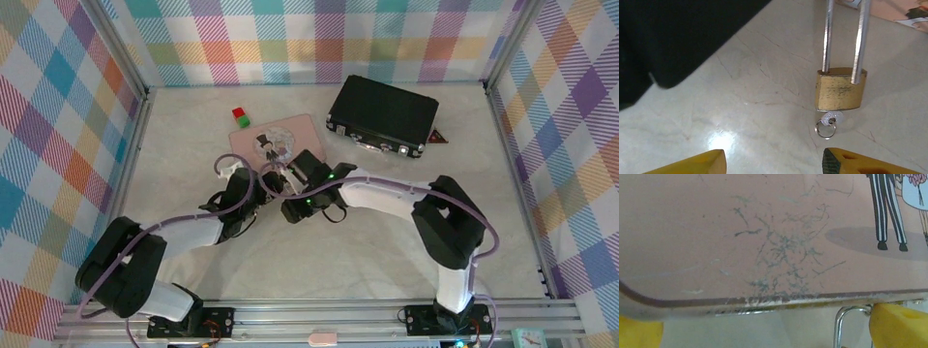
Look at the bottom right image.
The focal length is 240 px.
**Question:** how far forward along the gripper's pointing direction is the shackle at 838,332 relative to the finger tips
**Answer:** Approximately 57 millimeters.

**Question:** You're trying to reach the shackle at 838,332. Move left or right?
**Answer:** I'd say right.

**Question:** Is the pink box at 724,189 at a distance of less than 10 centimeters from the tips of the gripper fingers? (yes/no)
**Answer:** Yes.

